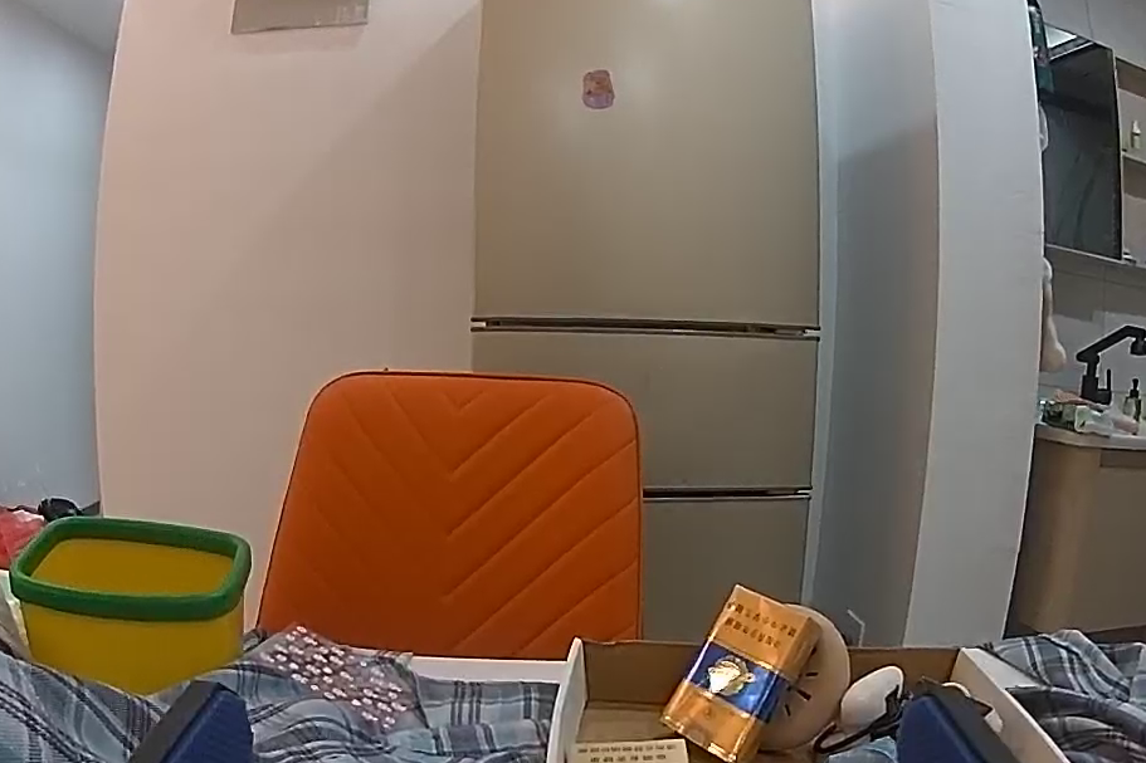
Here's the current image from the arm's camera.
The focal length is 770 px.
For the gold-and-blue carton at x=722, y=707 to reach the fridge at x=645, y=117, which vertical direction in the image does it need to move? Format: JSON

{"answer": "up"}

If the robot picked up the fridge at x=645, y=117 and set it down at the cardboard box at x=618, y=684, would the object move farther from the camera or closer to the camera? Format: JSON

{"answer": "closer"}

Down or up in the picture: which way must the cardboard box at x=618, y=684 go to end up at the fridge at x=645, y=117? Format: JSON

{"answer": "up"}

